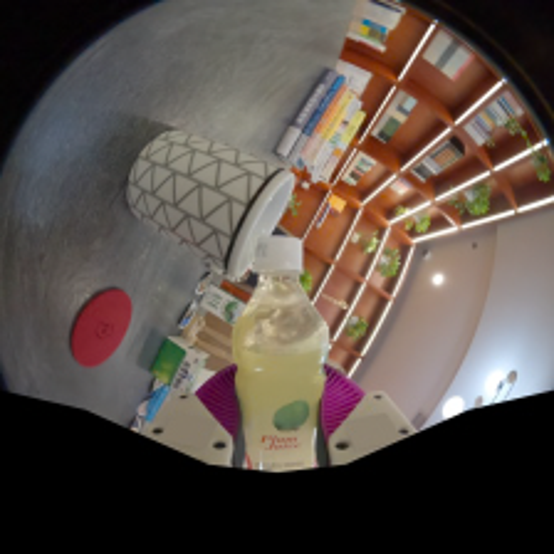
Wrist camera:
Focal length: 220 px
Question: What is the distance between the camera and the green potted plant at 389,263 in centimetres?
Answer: That's 232 cm.

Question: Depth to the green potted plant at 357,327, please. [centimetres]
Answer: That's 232 cm.

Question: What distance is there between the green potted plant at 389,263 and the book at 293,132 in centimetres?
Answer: Around 237 cm.

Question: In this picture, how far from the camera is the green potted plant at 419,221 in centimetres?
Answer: About 196 cm.

